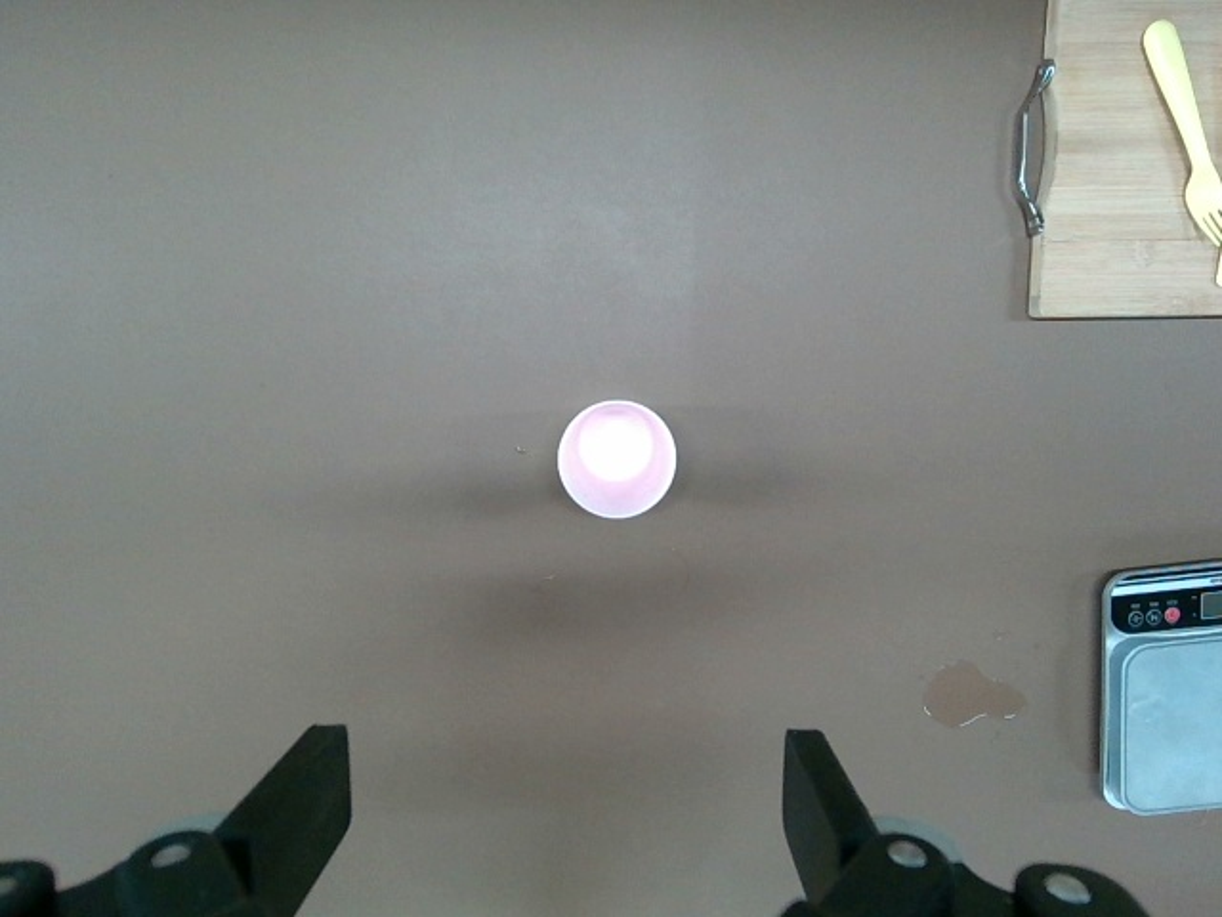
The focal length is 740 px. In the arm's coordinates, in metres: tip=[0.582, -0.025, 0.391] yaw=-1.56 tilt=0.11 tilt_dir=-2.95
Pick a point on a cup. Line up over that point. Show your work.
Cup: pixel (617, 459)
Spot straight below the gripper: (592, 450)
Error right in the image ≈ 0.019 m
Error up in the image ≈ -0.007 m
Image right, in the arm's axes = (cos(yaw), sin(yaw)) = (cos(-1.56), sin(-1.56)) = (0.011, -1.000)
Image up, in the arm's axes = (-sin(yaw), cos(yaw)) = (1.000, 0.011)
Move = error right * image right + error up * image up = 0.019 * (0.011, -1.000) + (-0.007) * (1.000, 0.011) = (-0.007, -0.019) m
Goal = tip + move = (0.582, -0.025) + (-0.007, -0.019) = (0.575, -0.044) m
Distance to move = sqrt((-0.007)^2 + (-0.019)^2) = 0.02025 m
Already lined up (within 0.02 m)? 0.02025 >= 0.02, so no
